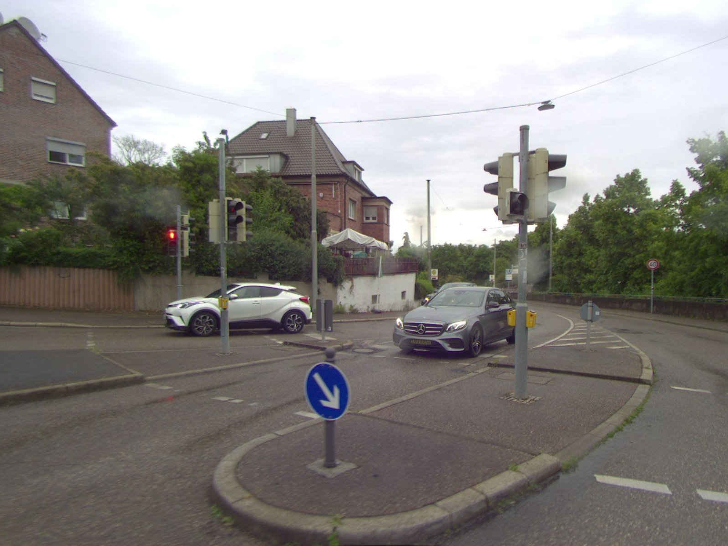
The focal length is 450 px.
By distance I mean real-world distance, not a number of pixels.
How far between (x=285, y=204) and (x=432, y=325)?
55.4 feet

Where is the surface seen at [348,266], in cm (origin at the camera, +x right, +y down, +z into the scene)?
(-76, -31, 2337)

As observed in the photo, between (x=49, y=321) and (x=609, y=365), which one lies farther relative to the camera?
(x=49, y=321)

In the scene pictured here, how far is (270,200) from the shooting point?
24321 mm

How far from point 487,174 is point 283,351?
6.57m

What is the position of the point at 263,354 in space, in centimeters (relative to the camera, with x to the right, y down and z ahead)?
(-223, 174, 1011)

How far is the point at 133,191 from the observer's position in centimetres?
1754

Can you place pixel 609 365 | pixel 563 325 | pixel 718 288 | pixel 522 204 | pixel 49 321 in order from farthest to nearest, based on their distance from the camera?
pixel 718 288 → pixel 563 325 → pixel 49 321 → pixel 609 365 → pixel 522 204

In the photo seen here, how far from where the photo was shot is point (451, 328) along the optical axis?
924cm

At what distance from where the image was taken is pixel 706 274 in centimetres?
2336

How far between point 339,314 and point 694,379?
1705 cm

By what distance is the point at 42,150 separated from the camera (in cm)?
2513

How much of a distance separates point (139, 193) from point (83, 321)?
492 centimetres

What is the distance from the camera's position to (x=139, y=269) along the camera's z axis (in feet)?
60.4

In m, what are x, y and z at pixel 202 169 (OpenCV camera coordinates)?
(-6.67, -4.11, 19.07)

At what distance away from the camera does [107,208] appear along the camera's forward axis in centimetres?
1755

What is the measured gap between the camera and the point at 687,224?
76.0ft

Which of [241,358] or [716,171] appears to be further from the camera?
[716,171]

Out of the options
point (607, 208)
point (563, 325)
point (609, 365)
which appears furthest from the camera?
point (607, 208)

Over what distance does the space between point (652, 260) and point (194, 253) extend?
80.5 feet

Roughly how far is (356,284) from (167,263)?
9.28m

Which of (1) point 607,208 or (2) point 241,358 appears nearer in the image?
(2) point 241,358

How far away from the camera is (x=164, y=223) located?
60.9 feet
